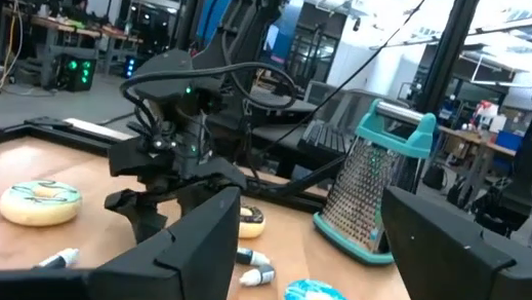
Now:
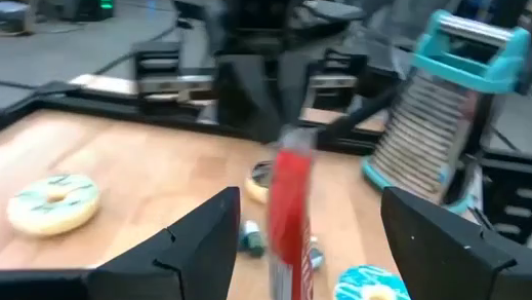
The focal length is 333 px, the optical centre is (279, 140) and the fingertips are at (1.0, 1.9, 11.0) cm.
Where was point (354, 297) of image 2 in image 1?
[299, 296]
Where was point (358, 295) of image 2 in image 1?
[303, 295]
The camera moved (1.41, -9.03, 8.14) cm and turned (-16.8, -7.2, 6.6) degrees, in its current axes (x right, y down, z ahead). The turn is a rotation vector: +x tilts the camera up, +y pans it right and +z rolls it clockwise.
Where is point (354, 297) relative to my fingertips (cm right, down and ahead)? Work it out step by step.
Same point in image 1: (299, 296)
Lens distortion: small
Without the rotation = (299, 296) rotated by (16.8, 7.2, -6.6) degrees = (350, 185)
Disparity in y = 185 − 297 = -112 px
Pixels from centre = 185 − 140 = 45 px
Depth = (focal length × move down − pixels from centre × move ahead) ÷ disparity = (333 × (-9.03) − 45 × 8.14) ÷ (-112) = (-3006.99 − 366.3) ÷ (-112) = -3373.29 ÷ (-112) = 30.1 cm
Right of the camera = (x − centre x) × depth ÷ focal length = (354 − 279) × 30.1 ÷ 333 = 6.8 cm
Down from the camera = (y − centre y) × depth ÷ focal length = (297 − 140) × 30.1 ÷ 333 = 14.2 cm
Offset = (right, down, depth) − fingertips = (6.8, 14.2, 30.1) − (1.0, 1.9, 11.0) = (5.8, 12.3, 19.1) cm
Between the fingers? no
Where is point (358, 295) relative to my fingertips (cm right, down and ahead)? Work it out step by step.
Same point in image 1: (303, 295)
Lens distortion: small
Without the rotation = (303, 295) rotated by (16.8, 7.2, -6.6) degrees = (353, 184)
Disparity in y = 184 − 295 = -111 px
Pixels from centre = 184 − 140 = 44 px
Depth = (focal length × move down − pixels from centre × move ahead) ÷ disparity = (333 × (-9.03) − 44 × 8.14) ÷ (-111) = (-3006.99 − 358.16) ÷ (-111) = -3365.15 ÷ (-111) = 30.3 cm
Right of the camera = (x − centre x) × depth ÷ focal length = (358 − 279) × 30.3 ÷ 333 = 7.2 cm
Down from the camera = (y − centre y) × depth ÷ focal length = (295 − 140) × 30.3 ÷ 333 = 14.1 cm
Offset = (right, down, depth) − fingertips = (7.2, 14.1, 30.3) − (1.0, 1.9, 11.0) = (6.2, 12.2, 19.3) cm
Between the fingers? no
